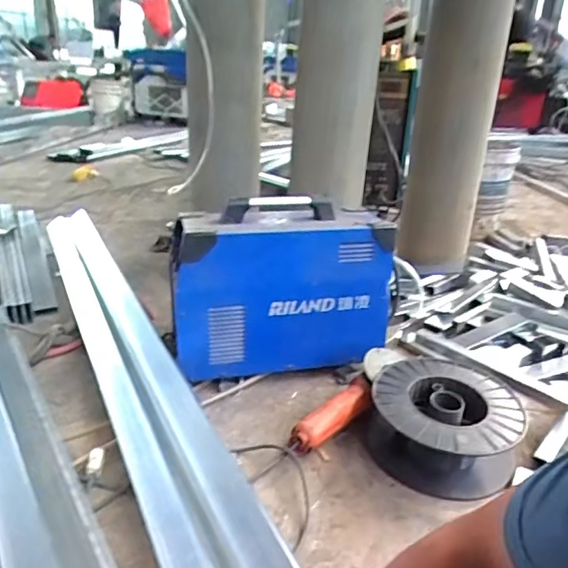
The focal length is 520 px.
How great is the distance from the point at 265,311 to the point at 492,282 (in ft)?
2.819

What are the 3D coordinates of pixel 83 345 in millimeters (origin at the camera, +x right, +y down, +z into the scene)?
(-464, 141, 1209)

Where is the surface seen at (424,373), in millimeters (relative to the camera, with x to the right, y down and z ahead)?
(276, 176, 1022)

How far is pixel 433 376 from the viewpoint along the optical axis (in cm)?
101.2

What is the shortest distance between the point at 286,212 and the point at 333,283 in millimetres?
192

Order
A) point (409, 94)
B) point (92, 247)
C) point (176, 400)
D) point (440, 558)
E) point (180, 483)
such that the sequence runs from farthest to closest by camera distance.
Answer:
1. point (409, 94)
2. point (92, 247)
3. point (176, 400)
4. point (180, 483)
5. point (440, 558)

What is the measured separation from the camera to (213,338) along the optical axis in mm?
1076

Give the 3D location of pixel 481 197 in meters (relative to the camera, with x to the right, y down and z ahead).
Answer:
(0.831, -0.364, 2.194)

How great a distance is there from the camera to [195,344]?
1.069m

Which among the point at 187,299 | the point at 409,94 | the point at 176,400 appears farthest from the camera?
the point at 409,94

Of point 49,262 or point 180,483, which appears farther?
point 49,262

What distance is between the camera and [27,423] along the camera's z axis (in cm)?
93.5

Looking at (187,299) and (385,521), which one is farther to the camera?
(187,299)

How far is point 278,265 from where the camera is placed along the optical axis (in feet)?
3.499

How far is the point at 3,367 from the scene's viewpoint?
1109mm

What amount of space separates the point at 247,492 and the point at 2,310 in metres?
0.910

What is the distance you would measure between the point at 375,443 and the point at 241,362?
0.320 m

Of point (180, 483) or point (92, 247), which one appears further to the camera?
point (92, 247)

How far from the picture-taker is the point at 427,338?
126.6 centimetres

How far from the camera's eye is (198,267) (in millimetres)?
1016

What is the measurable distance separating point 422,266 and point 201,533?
3.988ft

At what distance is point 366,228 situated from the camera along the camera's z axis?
111.1 centimetres

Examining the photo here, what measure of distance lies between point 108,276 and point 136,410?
58.1 centimetres
